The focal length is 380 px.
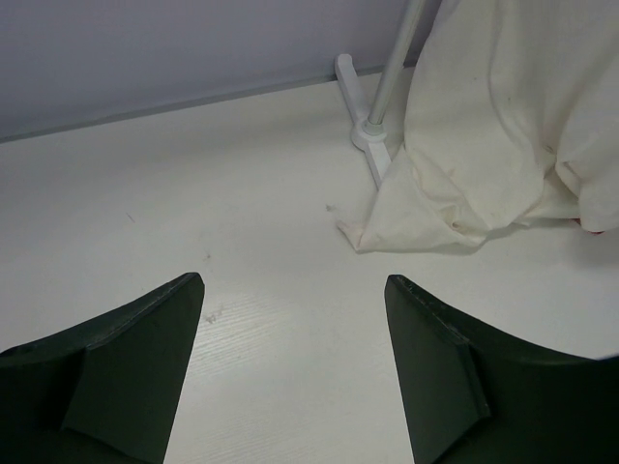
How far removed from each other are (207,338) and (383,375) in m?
0.227

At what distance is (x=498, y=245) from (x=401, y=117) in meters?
0.277

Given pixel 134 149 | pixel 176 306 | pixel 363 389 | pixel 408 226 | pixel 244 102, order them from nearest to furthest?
pixel 176 306
pixel 363 389
pixel 408 226
pixel 134 149
pixel 244 102

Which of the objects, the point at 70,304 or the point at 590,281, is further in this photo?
the point at 590,281

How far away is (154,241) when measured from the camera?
53.7cm

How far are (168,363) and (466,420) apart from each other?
0.083 metres

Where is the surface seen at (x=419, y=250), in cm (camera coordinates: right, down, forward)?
(16.8, 1.9, 55.7)

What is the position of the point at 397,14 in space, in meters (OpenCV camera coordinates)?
(0.162, -0.395, 0.663)

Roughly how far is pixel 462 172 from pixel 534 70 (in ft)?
0.563

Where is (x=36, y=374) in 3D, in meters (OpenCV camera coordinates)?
(-0.042, 0.021, 0.058)

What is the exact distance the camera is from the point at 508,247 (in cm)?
56.8

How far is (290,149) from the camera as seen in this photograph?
62.7cm

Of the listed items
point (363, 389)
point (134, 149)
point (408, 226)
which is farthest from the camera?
point (134, 149)

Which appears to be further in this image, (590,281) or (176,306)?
(590,281)

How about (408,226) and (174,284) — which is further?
(408,226)

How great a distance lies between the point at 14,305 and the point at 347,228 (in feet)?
1.504

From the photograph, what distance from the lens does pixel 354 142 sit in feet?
2.065

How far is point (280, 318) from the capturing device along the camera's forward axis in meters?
0.498

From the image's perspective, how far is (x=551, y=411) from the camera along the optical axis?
0.049m

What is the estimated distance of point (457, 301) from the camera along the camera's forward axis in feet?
1.717

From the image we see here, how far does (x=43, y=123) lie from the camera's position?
616 mm

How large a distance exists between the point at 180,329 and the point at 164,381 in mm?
18

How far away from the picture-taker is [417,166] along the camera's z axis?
58.9cm
